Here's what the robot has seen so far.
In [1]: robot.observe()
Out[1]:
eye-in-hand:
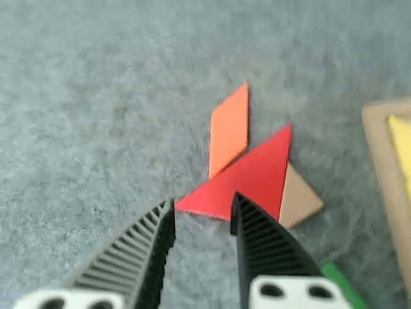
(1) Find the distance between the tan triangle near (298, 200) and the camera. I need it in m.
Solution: 0.171 meters
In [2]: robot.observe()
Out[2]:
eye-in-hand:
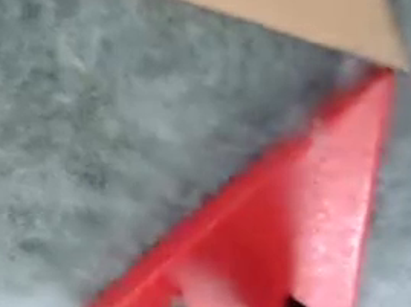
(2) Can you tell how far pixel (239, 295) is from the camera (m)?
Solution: 0.121 meters
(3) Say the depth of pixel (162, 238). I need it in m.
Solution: 0.118 meters
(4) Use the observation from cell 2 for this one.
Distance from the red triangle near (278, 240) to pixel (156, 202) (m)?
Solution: 0.022 meters
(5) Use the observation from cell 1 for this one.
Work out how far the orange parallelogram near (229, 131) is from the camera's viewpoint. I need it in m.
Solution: 0.187 meters
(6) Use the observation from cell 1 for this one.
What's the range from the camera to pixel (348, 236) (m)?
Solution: 0.162 meters
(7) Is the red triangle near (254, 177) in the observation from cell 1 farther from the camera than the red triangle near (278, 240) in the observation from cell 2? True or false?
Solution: true
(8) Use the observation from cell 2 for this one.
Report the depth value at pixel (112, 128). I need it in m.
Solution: 0.110 meters
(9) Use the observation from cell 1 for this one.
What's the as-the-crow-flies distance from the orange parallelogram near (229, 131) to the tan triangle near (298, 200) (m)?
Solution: 0.060 meters
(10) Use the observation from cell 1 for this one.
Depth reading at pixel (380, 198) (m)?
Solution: 0.162 meters
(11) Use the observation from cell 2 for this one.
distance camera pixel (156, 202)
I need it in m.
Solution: 0.116 meters
